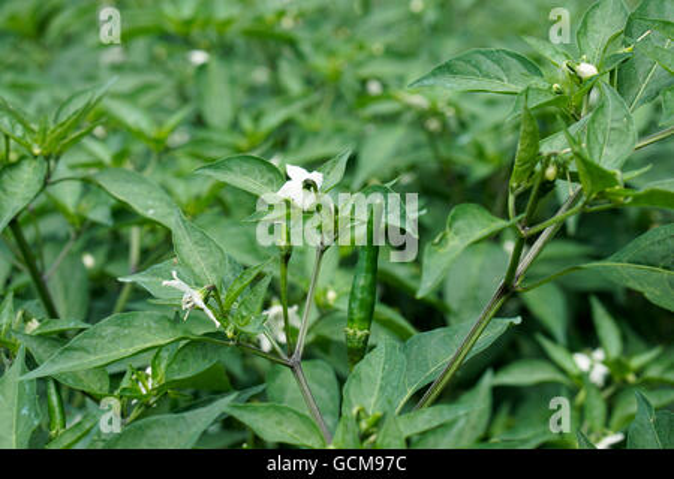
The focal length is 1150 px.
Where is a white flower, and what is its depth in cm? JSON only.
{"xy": [190, 297], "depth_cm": 43.4}
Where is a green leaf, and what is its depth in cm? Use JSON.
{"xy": [113, 342], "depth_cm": 42.8}
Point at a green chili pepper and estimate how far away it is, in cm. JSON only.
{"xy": [363, 297], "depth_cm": 45.3}
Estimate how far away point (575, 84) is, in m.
0.46
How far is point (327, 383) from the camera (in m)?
0.50
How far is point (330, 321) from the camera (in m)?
0.56
